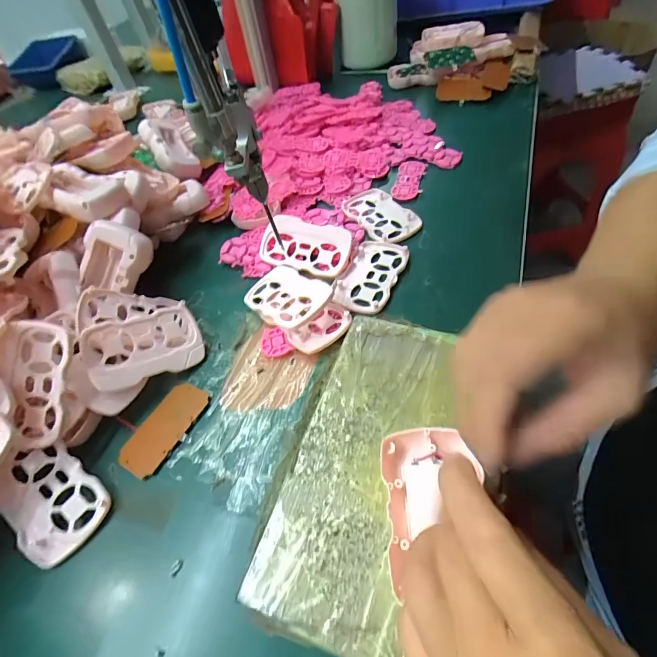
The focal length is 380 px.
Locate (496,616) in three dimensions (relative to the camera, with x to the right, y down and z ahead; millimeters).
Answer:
(55, 95, 125)

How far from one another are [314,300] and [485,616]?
0.782 feet

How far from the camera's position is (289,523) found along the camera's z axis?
22.3 cm

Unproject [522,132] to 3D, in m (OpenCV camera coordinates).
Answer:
(0.255, -0.258, 0.500)

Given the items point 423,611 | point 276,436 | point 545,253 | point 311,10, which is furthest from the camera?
point 545,253

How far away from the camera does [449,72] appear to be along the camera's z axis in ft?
1.85

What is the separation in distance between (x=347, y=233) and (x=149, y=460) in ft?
0.85

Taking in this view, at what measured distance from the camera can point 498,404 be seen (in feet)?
0.53

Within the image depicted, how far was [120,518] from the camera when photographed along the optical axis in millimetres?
261

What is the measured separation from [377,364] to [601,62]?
1.32 meters

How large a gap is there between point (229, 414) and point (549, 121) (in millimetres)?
1116

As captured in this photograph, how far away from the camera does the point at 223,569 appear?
0.775ft

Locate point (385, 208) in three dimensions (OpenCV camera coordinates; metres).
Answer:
(0.063, -0.133, 0.422)

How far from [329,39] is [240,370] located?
0.57 metres

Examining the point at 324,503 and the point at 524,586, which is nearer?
the point at 524,586

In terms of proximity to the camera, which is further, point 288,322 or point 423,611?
point 288,322

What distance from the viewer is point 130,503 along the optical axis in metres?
0.27

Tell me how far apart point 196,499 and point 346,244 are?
0.833ft

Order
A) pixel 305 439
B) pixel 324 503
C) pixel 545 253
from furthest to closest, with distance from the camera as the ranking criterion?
pixel 545 253 > pixel 305 439 > pixel 324 503

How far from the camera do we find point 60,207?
13.79 inches

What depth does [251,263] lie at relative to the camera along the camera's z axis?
0.39 m

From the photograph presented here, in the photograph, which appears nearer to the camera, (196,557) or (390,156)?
(196,557)

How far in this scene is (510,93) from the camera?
55.1cm
